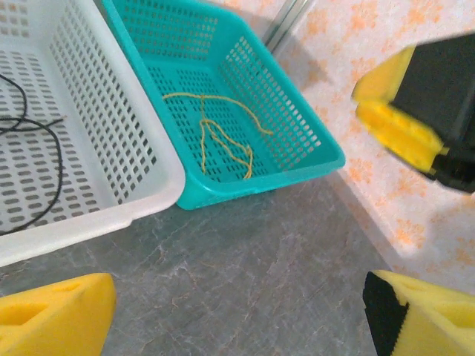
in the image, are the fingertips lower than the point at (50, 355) no
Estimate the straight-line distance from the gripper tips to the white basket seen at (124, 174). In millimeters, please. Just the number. 231
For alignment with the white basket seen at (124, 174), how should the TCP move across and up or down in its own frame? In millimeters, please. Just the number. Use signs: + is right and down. [-114, 52]
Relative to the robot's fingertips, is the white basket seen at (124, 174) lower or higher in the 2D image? higher
